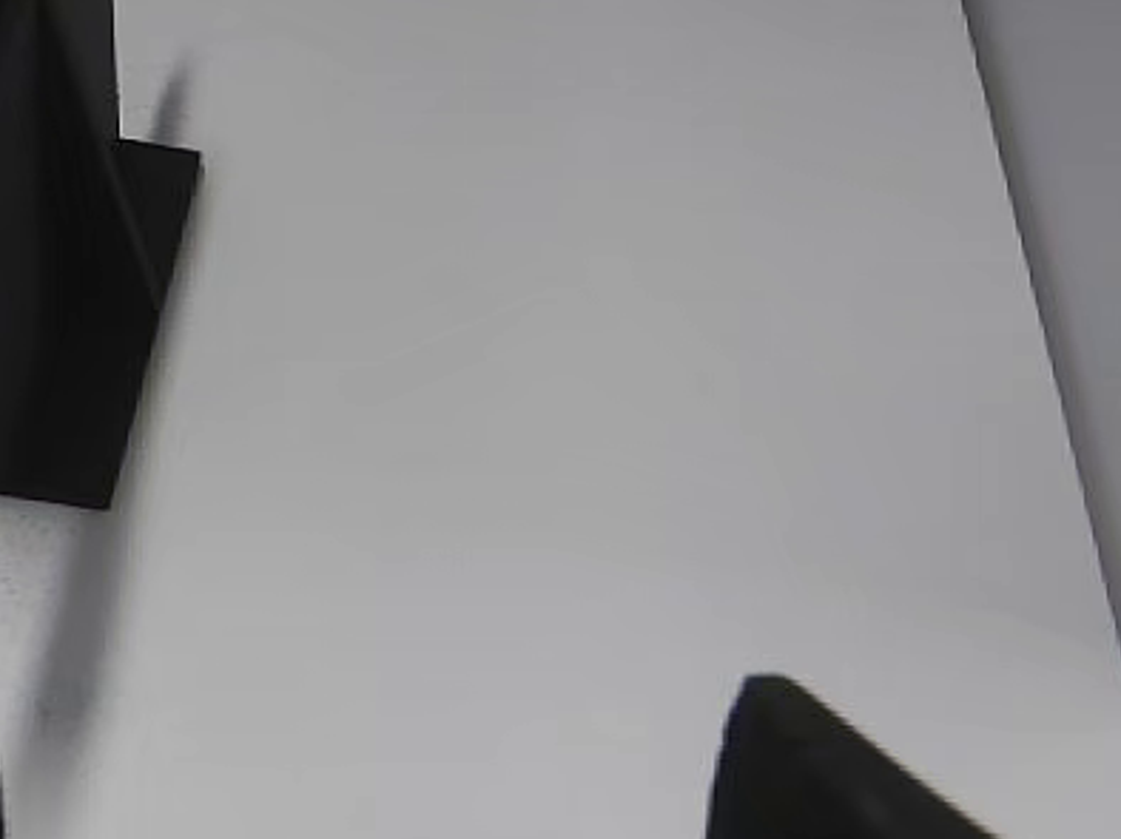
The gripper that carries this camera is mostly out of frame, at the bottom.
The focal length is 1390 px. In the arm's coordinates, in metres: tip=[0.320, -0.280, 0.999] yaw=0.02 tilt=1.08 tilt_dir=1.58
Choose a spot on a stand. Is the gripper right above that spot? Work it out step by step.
Stand: at (49, 248)
Where the gripper would land: below the image
Offset right in the image ~ -0.083 m
Offset up in the image ~ 0.252 m
Image right, in the arm's axes = (cos(yaw), sin(yaw)) = (cos(0.02), sin(0.02)) = (1.000, 0.020)
Image up, in the arm's axes = (-sin(yaw), cos(yaw)) = (-0.020, 1.000)
Move = offset right * image right + offset up * image up = -0.083 * (1.000, 0.020) + 0.252 * (-0.020, 1.000) = (-0.088, 0.250) m
Target = tip + move = (0.320, -0.280) + (-0.088, 0.250) = (0.232, -0.030) m
Length of the move = sqrt((-0.088)**2 + 0.250**2) = 0.265 m
Lined up (within 0.02 m)? 0.265 >= 0.02, so no
